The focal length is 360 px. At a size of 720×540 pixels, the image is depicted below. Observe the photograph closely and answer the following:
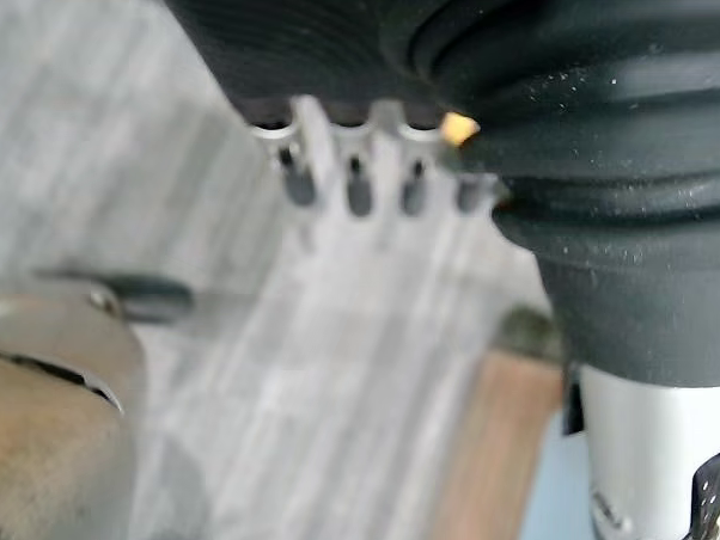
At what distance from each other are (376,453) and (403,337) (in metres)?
0.198

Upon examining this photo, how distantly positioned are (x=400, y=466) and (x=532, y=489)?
0.768ft

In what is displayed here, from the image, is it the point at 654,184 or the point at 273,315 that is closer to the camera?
the point at 654,184

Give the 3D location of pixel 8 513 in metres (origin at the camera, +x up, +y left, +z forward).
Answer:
(-0.083, 0.120, 0.119)

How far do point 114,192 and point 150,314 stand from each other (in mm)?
166

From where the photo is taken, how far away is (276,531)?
0.540 m

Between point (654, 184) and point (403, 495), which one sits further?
point (403, 495)

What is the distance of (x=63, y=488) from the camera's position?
0.148 metres

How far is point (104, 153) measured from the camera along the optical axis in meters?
0.484

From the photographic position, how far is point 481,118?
6.7cm

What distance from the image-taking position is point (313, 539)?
1.831ft

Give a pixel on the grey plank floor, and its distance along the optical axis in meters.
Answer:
(334, 381), 0.571 meters

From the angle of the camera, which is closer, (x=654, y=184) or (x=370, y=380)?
(x=654, y=184)

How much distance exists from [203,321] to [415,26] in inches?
20.53

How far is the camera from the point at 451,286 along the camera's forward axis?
0.634 m

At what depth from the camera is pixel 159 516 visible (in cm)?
49.2

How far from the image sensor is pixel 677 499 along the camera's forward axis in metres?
0.095

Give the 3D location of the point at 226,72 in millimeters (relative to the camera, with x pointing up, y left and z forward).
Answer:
(50, 33, 94)
